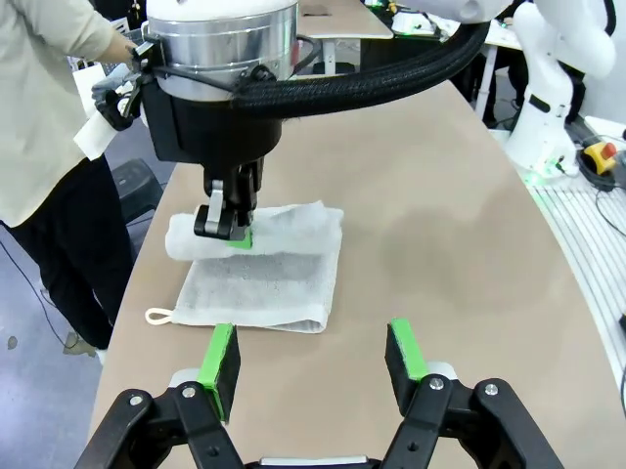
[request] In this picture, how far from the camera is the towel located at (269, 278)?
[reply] 41.7 cm
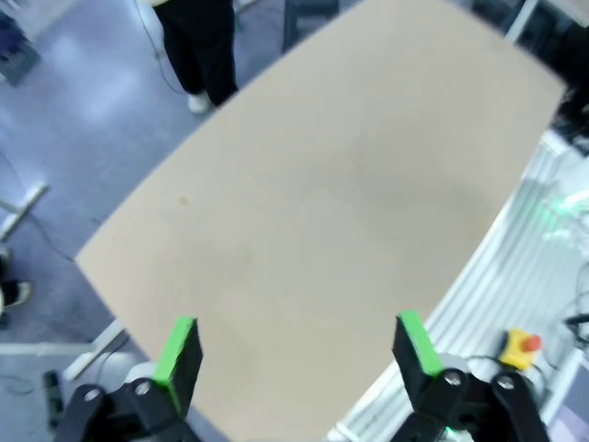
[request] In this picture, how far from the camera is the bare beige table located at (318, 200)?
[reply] 66.2 cm
